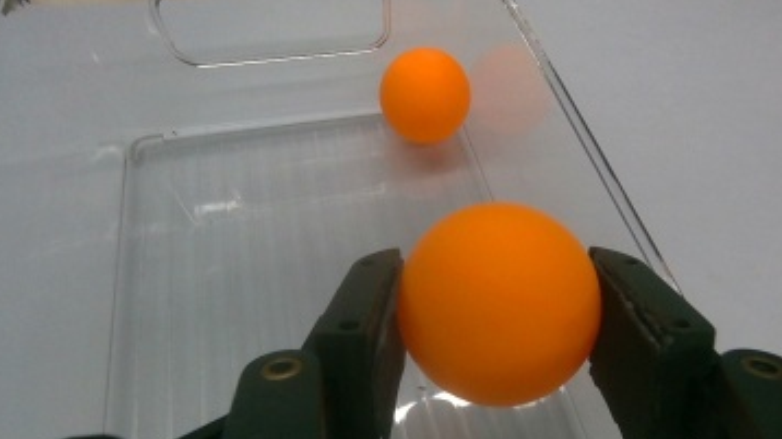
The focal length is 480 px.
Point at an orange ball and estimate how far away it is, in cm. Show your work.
Pixel: (422, 84)
Endpoints: (425, 49), (425, 143)
Size in the image = 143 - 49 = 94 px
Physical size: about 3.9 cm
Depth = focal length * physical size / size in the image = 480 * 3.9 / 94 = 19.9 cm
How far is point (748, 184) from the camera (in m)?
0.239
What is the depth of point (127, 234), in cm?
19.3
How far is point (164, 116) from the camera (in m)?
0.225
